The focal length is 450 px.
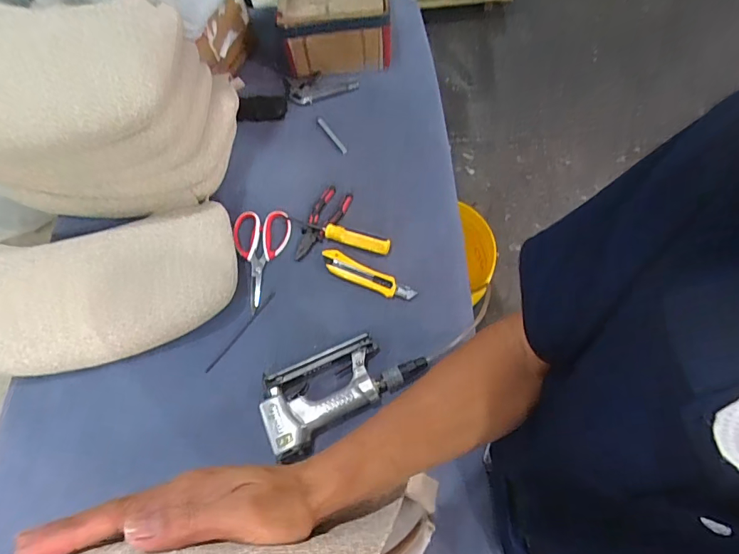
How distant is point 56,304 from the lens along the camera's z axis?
2.390ft

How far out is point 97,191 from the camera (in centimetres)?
77.7

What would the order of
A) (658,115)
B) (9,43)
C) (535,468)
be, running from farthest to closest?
1. (658,115)
2. (9,43)
3. (535,468)

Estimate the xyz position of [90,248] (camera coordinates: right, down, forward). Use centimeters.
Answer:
(-47.1, -4.9, 76.3)

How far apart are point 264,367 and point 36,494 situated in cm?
38.7

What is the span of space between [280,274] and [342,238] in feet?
0.40

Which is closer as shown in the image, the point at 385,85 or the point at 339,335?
the point at 339,335

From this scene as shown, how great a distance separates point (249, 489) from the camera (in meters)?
0.26

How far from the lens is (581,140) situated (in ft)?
5.22

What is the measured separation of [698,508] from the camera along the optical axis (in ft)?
0.73

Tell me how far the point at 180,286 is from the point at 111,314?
11.7 centimetres

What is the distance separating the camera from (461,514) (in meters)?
0.62

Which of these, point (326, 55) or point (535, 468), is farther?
point (326, 55)

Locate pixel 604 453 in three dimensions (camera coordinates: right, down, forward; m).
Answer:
(0.147, 0.110, 0.284)

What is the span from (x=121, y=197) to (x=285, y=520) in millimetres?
713

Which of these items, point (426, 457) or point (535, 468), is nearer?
point (426, 457)

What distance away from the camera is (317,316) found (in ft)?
2.46

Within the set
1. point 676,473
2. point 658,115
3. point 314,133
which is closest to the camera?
point 676,473

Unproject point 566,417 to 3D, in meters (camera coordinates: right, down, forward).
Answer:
(0.141, 0.101, 0.324)

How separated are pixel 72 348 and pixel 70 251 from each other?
0.17 metres

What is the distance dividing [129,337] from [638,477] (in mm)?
696

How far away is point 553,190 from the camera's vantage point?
5.189 ft

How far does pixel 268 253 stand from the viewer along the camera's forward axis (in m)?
0.78
